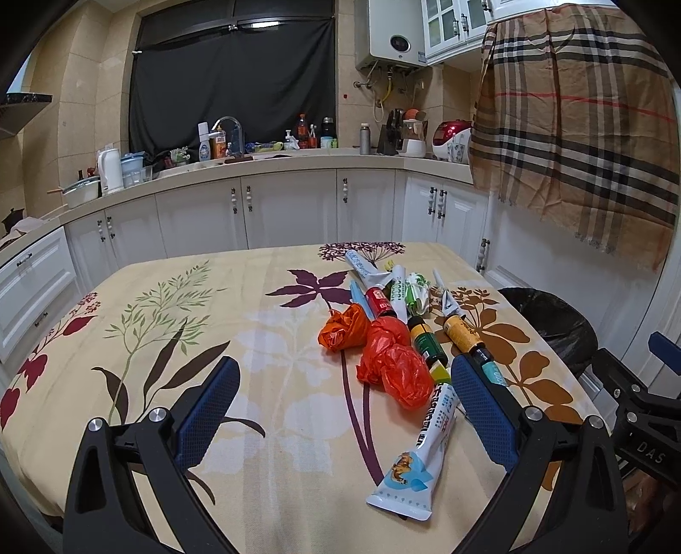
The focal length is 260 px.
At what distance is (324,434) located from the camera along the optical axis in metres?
0.17

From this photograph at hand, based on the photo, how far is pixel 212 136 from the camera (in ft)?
3.69

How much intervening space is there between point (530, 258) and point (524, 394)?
0.55 meters

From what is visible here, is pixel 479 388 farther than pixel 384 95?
No

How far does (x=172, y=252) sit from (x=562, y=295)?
1.51 m

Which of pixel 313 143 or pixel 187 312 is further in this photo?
pixel 313 143

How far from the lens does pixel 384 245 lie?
51.1 centimetres

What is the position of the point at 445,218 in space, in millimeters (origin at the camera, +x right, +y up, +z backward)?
(399, 265, -952)

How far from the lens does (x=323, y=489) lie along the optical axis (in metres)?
0.13

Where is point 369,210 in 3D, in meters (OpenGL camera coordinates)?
(0.123, 0.368, -1.244)

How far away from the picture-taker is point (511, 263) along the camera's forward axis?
0.66m

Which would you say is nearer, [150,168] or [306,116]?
[150,168]

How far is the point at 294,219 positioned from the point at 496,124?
0.93 meters

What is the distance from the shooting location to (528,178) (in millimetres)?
481

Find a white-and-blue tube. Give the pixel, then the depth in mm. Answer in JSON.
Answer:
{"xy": [422, 448], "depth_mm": 135}

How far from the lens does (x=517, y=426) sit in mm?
59

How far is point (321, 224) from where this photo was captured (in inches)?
47.98

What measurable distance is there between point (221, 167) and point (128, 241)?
62.8 centimetres
